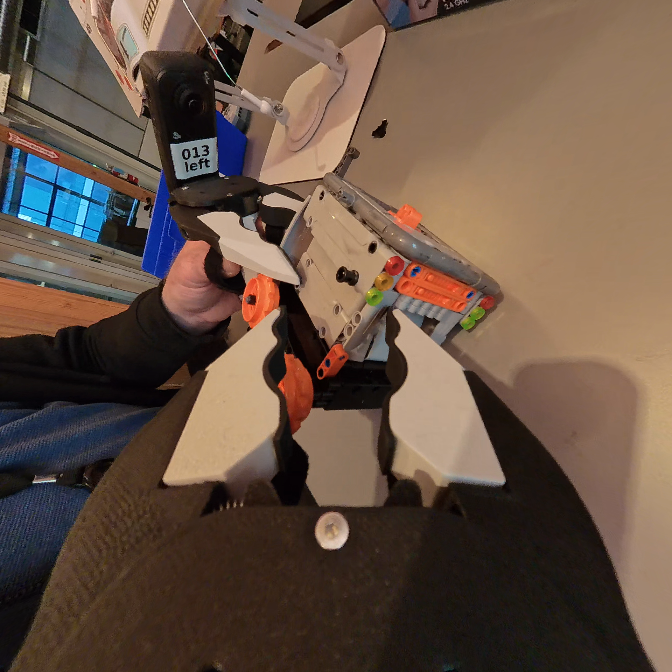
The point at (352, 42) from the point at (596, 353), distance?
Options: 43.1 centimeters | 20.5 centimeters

43.1 centimeters

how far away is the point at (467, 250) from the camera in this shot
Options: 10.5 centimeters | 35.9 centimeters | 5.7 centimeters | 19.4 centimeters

19.4 centimeters

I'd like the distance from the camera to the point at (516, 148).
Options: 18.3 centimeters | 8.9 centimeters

18.3 centimeters

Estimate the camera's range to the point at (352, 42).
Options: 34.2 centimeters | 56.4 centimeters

34.2 centimeters

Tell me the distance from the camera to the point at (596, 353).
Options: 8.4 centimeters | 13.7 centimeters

13.7 centimeters

